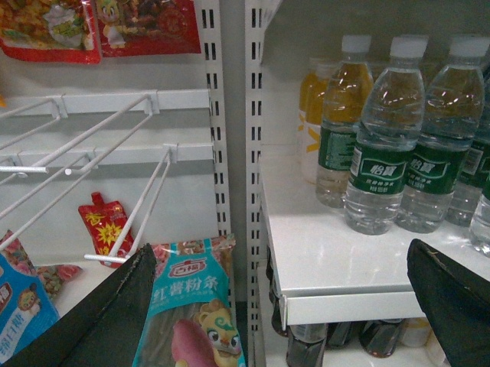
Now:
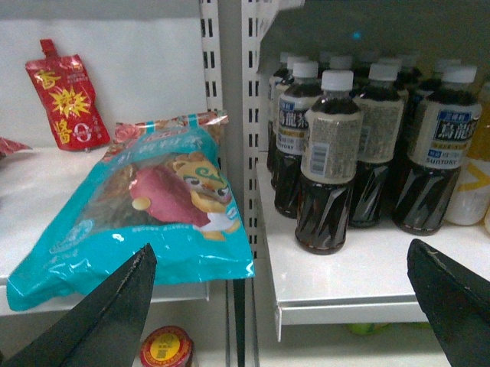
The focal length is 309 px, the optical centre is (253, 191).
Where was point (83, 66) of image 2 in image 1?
[122, 208]
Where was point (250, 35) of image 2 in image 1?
[254, 183]
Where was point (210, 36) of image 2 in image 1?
[222, 183]
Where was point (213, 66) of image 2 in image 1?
[224, 203]
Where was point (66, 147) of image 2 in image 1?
[107, 265]
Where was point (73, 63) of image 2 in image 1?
[115, 208]
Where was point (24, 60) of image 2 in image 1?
[78, 205]
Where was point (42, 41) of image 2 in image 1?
[93, 195]
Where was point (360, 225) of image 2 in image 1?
[336, 350]
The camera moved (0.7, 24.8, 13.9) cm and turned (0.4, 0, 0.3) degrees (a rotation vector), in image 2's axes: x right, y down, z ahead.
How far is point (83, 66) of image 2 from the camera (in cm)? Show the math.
In image 1: (122, 208)
Lens distortion: small
Without the rotation = (122, 208) rotated by (-0.4, 0, -0.3) degrees = (122, 211)
Shift in y = 211 - 66 = 145 px
Pixels from centre = 211 - 191 = 20 px
Depth = (focal length * move down - pixels from centre * move ahead) / shift = (309 * 24.8 - 20 * 13.9) / 145 = (7663.2 - 278) / 145 = 7385.2 / 145 = 50.9 cm
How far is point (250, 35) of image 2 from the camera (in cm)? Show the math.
In image 1: (254, 183)
Lens distortion: small
Without the rotation = (254, 183) rotated by (-0.4, 0, -0.3) degrees = (254, 185)
Shift in y = 185 - 35 = 150 px
Pixels from centre = 185 - 191 = -6 px
Depth = (focal length * move down - pixels from centre * move ahead) / shift = (309 * 24.8 - (-6) * 13.9) / 150 = (7663.2 - (-83.4)) / 150 = 7746.6 / 150 = 51.6 cm
